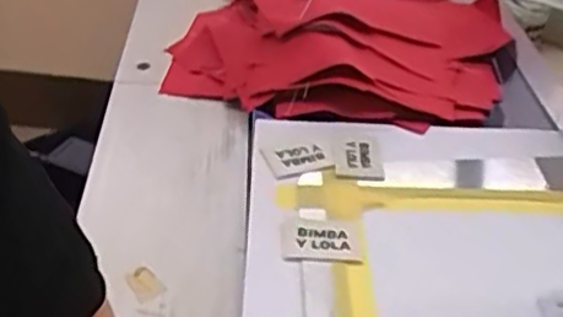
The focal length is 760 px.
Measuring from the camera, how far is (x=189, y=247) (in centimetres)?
48.8

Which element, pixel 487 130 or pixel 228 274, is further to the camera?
pixel 487 130

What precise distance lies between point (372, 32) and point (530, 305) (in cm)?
26.3

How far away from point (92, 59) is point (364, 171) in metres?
0.790

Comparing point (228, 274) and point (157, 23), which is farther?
point (157, 23)

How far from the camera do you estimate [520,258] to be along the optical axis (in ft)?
1.541

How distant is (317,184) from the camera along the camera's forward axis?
1.680 feet

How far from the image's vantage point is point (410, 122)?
57.6cm

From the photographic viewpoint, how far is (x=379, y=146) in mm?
548

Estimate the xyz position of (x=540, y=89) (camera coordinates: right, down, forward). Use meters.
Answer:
(0.210, -0.056, 0.610)

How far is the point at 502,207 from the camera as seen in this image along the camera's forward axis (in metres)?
0.513

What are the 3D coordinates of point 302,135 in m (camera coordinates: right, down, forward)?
(0.015, -0.017, 0.554)

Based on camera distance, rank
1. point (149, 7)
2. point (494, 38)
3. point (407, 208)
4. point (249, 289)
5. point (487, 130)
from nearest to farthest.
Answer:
point (249, 289) < point (407, 208) < point (487, 130) < point (494, 38) < point (149, 7)

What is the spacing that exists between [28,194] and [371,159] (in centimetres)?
27.5

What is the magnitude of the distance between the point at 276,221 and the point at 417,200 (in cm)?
9.8

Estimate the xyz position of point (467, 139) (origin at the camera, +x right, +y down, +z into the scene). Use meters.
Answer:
(0.144, -0.015, 0.582)

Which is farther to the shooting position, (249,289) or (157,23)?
(157,23)

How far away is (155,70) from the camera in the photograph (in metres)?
0.654

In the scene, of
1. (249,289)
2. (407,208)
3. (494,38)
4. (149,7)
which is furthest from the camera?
(149,7)

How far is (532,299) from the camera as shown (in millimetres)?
448

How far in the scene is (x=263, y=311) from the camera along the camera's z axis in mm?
438

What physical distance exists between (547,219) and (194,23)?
0.374 metres

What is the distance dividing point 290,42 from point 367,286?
0.223 metres
